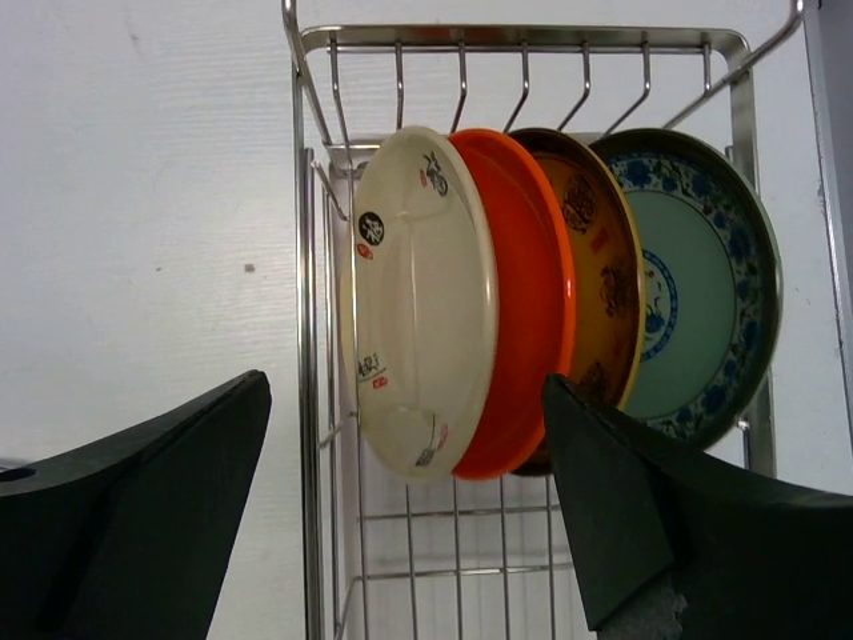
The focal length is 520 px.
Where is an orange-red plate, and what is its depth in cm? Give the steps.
Position in the image: (535, 282)
Edges: (512, 137), (514, 469)
Apparent span = sqrt((514 - 512)^2 + (469 - 137)^2) = 332 px
Actual span: about 12.3 cm
Distance = focal length * actual span / apparent span = 520 * 12.3 / 332 = 19.3 cm
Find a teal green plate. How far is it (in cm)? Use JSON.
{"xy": [693, 295], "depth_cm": 21.5}
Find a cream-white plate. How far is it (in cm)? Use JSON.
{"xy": [421, 300], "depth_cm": 22.9}
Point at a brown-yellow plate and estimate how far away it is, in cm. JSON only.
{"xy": [600, 268], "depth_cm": 20.3}
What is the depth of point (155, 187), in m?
0.322
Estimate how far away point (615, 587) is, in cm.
9.3
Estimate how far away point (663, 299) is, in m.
0.229
